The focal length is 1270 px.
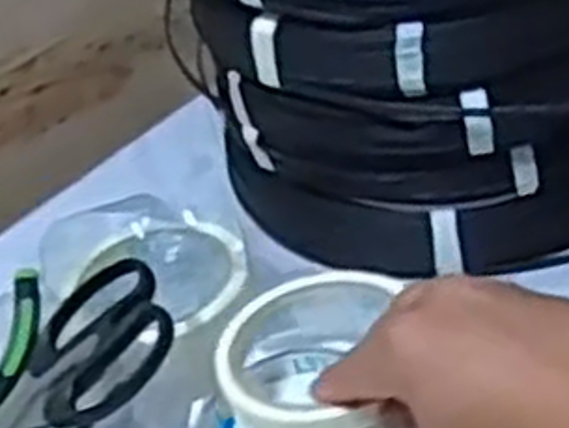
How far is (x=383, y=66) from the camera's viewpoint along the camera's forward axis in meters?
0.649

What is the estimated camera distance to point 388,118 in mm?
667

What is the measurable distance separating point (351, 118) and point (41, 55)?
1.217 feet

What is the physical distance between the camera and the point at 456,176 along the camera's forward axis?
27.25 inches

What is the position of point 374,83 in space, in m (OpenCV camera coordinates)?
(0.047, -0.068, 0.656)

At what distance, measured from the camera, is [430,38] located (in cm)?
64.2

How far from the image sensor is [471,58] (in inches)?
25.86

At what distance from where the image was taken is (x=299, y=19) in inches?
25.91

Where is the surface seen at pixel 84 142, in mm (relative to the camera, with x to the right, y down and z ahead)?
(-160, -58, 1048)

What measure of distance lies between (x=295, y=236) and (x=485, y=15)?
0.629 feet

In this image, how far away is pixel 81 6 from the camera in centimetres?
96.5

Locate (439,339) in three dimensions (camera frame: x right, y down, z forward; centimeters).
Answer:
(5.6, 4.5, 45.5)

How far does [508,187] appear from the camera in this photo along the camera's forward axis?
2.274 ft

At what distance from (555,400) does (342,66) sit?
0.286 m

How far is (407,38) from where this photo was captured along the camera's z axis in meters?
0.638
